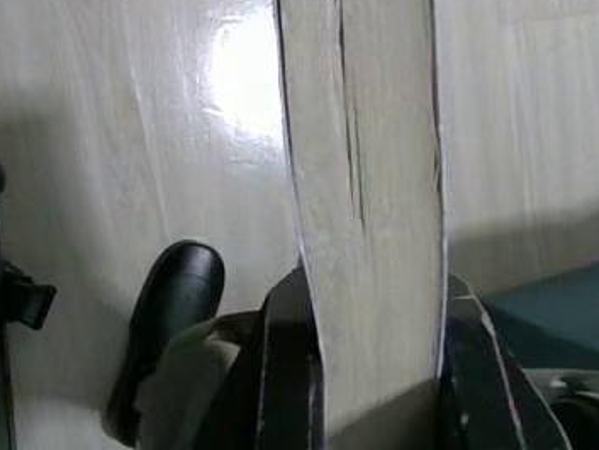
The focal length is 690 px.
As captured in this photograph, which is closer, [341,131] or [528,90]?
[341,131]

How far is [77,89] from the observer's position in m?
0.593

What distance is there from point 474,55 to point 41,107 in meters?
0.417

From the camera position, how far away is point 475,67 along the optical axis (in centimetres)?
69.6

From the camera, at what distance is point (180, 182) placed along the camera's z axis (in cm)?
63.0

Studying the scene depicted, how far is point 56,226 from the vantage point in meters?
0.604

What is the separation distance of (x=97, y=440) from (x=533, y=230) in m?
0.486

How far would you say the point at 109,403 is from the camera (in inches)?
25.21

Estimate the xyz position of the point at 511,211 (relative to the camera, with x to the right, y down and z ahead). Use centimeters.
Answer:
(22.4, -1.5, 72.3)

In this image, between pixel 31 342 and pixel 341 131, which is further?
pixel 31 342

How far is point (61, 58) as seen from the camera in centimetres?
58.6

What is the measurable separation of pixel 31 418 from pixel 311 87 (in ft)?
2.045

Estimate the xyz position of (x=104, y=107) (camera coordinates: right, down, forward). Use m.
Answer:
(-0.169, -0.102, 0.602)

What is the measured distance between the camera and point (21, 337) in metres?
0.611

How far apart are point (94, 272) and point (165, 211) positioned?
0.082 metres

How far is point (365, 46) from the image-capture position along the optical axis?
74 millimetres

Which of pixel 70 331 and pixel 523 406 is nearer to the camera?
pixel 523 406

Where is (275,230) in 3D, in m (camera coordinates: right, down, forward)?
(-0.023, 0.004, 0.663)

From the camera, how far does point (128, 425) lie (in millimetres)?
634

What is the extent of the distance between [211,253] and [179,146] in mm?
103

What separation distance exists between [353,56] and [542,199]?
0.709 meters
